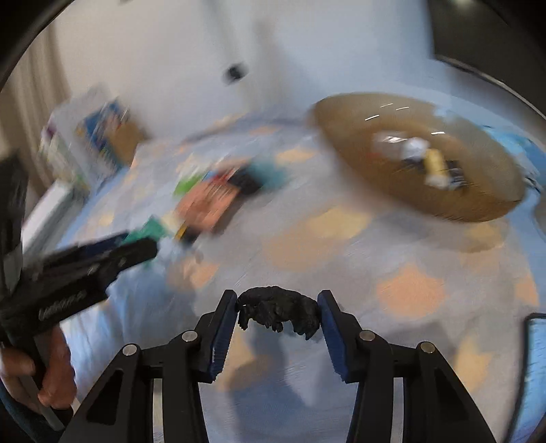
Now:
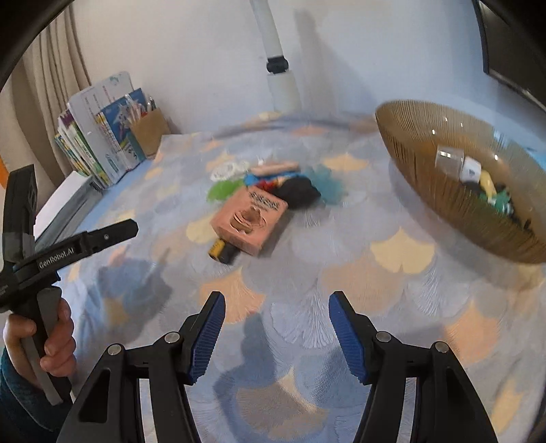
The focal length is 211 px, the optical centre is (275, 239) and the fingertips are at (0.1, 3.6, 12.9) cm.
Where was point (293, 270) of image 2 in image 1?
[241, 243]
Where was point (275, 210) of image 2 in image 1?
[227, 196]
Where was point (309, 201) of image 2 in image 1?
[259, 188]
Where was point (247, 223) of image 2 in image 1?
[203, 208]
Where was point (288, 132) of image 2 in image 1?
[245, 132]
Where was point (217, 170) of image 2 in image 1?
[184, 170]
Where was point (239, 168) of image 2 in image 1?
[202, 166]
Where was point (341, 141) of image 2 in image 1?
[292, 136]
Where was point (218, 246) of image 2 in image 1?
[181, 231]
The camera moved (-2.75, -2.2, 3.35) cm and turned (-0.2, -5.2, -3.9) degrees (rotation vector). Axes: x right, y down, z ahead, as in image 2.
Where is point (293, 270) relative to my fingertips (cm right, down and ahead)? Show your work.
Match in image 1: (241, 243)
Lens distortion: small
Corrected for the turn = (241, 243) rotated by (0.2, 5.2, 3.9) degrees = (260, 241)
Shift in x = 260 - 293 = -33 px
Pixels from centre = 260 - 275 = -15 px
Depth = (focal length · move right - pixels from centre · move ahead) / shift = (211 · (-2.75) - (-15) · 3.35) / (-33) = (-580.25 - (-50.25)) / (-33) = -530 / (-33) = 16.1 cm
Right of the camera = (x - centre x) · depth / focal length = (293 - 275) · 16.1 / 211 = 1.4 cm
Down from the camera = (y - centre y) · depth / focal length = (270 - 239) · 16.1 / 211 = 2.4 cm
From the fingertips = (right, down, depth) - fingertips = (1.4, 2.4, 16.1) - (0.1, 3.6, 12.9) = (1.3, -1.2, 3.2) cm
Between the fingers? no
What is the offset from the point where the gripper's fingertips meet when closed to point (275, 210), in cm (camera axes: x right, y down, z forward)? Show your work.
Match in image 1: (227, 196)
Lens distortion: too large to triangulate
Depth by eye ≈ 18.1 cm
Right of the camera = (x - centre x) · depth / focal length = (275 - 275) · 18.1 / 211 = 0.0 cm
Down from the camera = (y - centre y) · depth / focal length = (210 - 239) · 18.1 / 211 = -2.5 cm
From the fingertips = (right, down, depth) - fingertips = (0.0, -2.5, 18.1) - (0.1, 3.6, 12.9) = (-0.1, -6.1, 5.2) cm
Between the fingers? no
